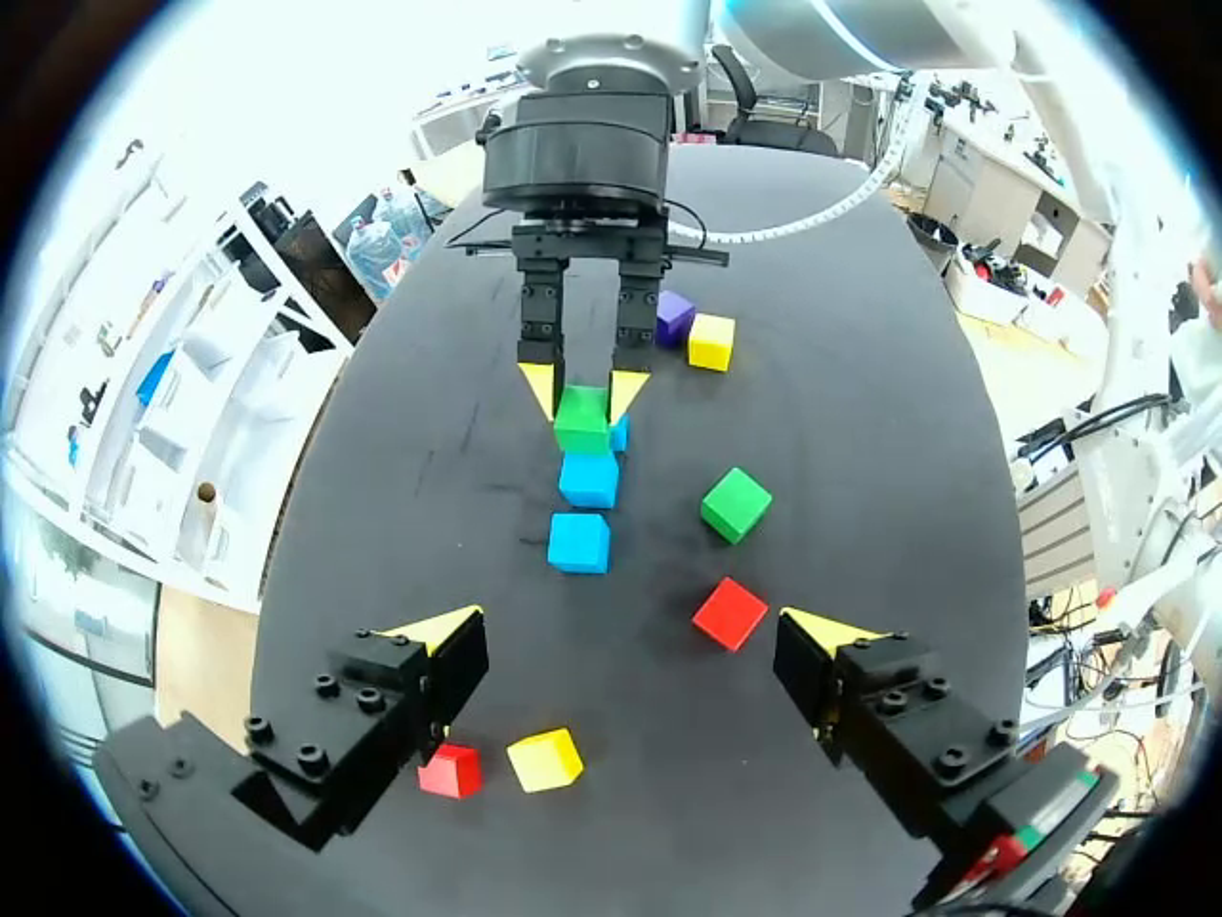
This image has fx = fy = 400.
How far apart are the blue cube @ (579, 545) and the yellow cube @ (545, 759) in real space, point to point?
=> 12.8 cm
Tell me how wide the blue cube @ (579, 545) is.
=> 3.5 cm
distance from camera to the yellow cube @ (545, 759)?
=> 17.4 cm
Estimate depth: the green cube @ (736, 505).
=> 22.6 cm
